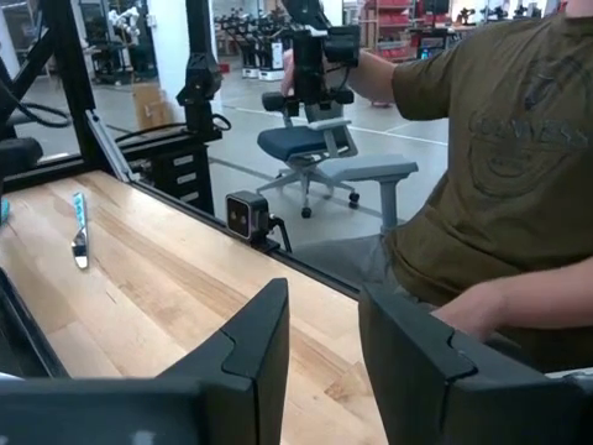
Tell me whether the hand should shift up or down, as the wrist camera sees it, to point at the black tray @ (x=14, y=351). Tell me briefly.

Go down to aim at the black tray.

What about the olive shirt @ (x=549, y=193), within 80cm of the jaw tips?

Yes

Which side would I find the black tray on relative to my fingers, left or right? Tell me briefly.

The answer is left.

Is the black tray still farther away than 8cm along the line the tool tip is pointing?

Yes

